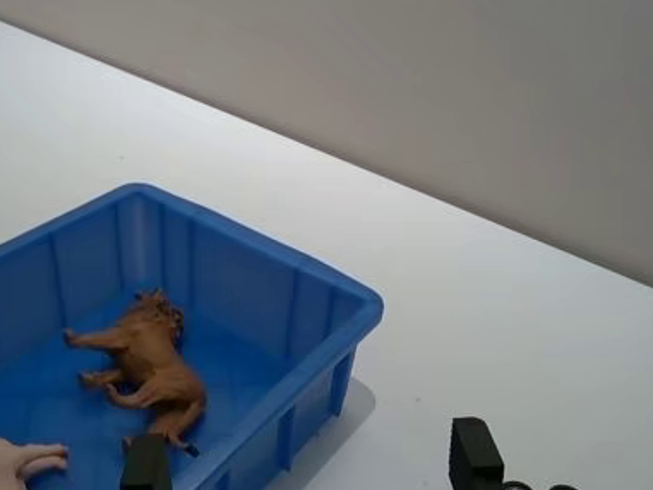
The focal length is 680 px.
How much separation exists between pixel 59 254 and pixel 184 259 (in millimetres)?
73

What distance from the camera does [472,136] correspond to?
0.55 metres

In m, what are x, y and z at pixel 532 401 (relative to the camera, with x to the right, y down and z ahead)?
(0.120, 0.092, 0.398)

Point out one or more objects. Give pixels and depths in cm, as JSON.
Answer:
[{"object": "box", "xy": [261, 247], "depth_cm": 36.9}, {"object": "lion", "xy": [153, 365], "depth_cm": 34.6}]

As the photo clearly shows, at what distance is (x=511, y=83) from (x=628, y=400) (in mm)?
241

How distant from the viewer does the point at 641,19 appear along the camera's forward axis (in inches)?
17.67

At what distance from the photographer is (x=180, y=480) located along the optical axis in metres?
0.24

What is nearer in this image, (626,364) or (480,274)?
(626,364)

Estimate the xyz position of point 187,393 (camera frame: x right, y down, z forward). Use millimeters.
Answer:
(-71, 76, 340)

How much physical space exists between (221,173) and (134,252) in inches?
6.85

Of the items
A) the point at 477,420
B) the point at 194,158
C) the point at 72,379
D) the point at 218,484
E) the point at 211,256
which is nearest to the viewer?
the point at 477,420

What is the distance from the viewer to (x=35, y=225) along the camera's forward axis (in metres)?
0.49

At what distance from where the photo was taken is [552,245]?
54.8 centimetres

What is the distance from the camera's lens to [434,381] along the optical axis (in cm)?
40.1

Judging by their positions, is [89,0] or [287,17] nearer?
[287,17]

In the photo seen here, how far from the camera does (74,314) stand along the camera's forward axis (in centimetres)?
39.0

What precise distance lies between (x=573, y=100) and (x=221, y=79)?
33.6 centimetres

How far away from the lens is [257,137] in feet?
2.08
